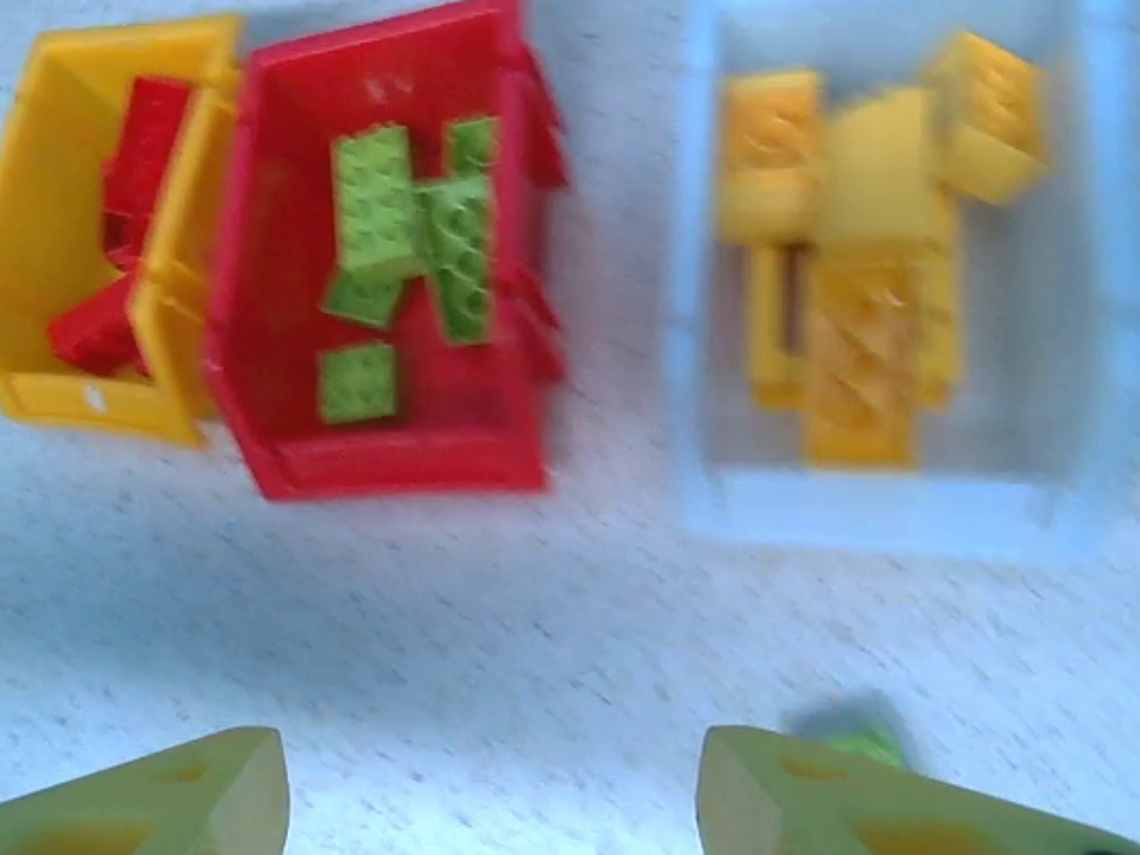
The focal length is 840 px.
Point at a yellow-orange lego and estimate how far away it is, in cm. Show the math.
Position in the image: (770, 109)
Edges: (771, 75), (771, 242)
Size in the image = 242 − 75 = 167 px
Physical size ≈ 5.8 cm
Depth = focal length × physical size ÷ size in the image = 840 × 5.8 ÷ 167 = 29.2 cm
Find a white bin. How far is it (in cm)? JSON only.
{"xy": [1017, 480], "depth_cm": 23.7}
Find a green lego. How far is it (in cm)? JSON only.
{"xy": [359, 376], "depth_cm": 34.8}
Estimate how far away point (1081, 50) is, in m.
0.234
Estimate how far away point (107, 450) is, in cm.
41.1
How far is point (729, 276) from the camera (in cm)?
31.3
